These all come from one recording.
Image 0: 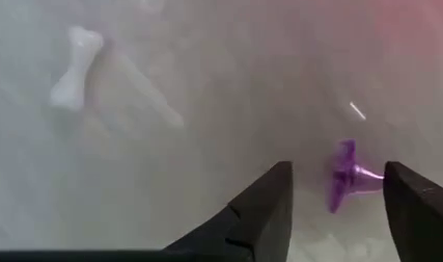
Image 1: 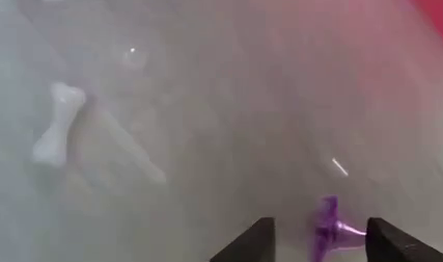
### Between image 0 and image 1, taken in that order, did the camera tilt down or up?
Up

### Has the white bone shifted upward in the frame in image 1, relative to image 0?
No

